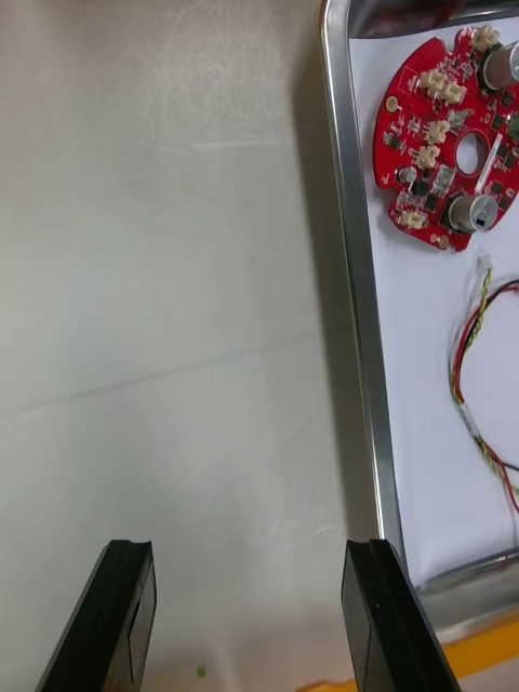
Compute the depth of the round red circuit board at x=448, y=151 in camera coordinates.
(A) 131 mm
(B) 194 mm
(B)
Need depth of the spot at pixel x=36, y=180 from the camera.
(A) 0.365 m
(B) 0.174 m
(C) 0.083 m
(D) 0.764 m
(B)
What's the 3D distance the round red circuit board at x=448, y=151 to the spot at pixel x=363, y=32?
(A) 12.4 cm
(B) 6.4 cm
(B)
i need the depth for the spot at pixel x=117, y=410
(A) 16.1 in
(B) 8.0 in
(B)
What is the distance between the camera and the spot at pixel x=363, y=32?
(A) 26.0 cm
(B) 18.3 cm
(B)
